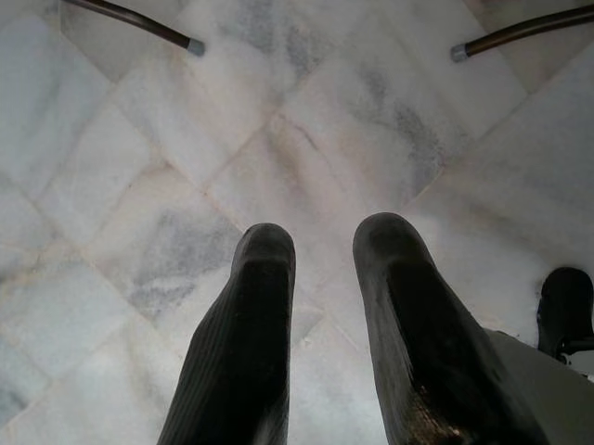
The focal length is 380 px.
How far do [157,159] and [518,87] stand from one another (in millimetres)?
641

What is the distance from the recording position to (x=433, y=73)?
0.633 m

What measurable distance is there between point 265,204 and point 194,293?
21.0 centimetres

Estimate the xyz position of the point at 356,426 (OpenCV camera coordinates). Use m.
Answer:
(0.096, 0.345, 0.638)

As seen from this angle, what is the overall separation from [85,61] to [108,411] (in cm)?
67.9

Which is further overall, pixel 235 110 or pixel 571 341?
pixel 235 110

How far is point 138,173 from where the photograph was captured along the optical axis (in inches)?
27.97

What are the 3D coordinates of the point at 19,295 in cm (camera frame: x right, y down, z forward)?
(-56.2, 14.3, 74.9)

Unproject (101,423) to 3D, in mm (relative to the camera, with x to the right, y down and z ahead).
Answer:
(-380, 382, 718)

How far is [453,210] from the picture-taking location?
2.054ft

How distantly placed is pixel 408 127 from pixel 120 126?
0.535m

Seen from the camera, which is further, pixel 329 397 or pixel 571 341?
pixel 329 397

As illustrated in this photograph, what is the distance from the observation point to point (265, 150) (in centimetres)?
67.4

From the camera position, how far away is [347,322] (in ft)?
2.118

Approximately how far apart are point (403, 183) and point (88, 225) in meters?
0.595

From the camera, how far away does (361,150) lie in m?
0.650

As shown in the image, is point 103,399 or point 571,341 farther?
point 103,399

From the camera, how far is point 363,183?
64.9cm

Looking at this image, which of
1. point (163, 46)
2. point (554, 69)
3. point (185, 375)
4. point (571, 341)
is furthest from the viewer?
point (163, 46)

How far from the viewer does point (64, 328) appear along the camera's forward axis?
732 mm

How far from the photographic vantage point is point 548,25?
0.570 meters

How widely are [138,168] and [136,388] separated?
41.6cm

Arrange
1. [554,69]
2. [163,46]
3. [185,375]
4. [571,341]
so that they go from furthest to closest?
[163,46] → [554,69] → [571,341] → [185,375]
